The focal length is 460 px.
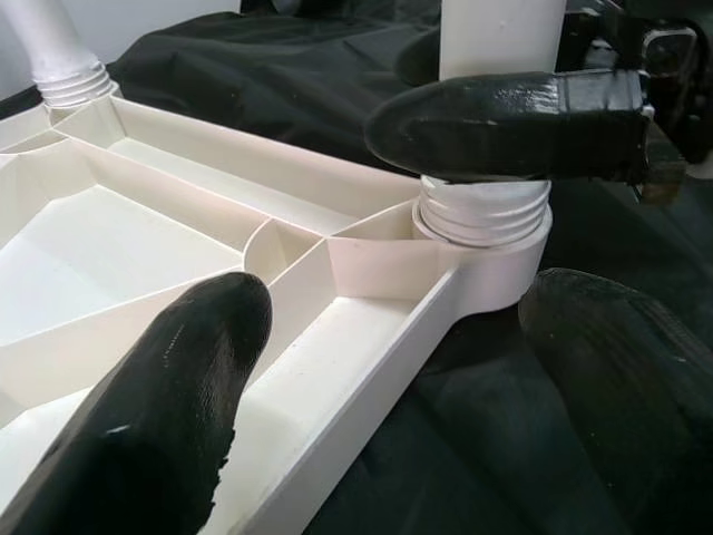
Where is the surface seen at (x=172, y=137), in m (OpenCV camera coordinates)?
(-0.126, -0.086, 0.306)

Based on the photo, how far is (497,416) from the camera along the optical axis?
15.8cm

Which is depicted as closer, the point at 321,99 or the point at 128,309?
the point at 128,309

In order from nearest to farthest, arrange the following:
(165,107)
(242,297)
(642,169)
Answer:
(242,297) → (642,169) → (165,107)

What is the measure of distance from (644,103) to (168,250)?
213 mm

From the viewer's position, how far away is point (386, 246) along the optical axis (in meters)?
0.189

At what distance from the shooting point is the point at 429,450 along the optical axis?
15.3 cm

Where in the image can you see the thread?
(482, 210)

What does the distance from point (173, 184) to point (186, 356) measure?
21.1 cm

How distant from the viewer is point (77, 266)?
23.5 cm

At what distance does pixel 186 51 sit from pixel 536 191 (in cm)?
35.5

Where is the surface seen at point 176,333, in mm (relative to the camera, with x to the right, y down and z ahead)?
(-28, 10, 69)

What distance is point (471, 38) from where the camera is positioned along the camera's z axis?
0.138m

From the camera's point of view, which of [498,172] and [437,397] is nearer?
[498,172]

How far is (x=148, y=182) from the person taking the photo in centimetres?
26.7

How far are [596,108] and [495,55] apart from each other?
1.41 inches

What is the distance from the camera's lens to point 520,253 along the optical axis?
0.182m

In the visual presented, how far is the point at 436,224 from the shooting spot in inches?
7.19
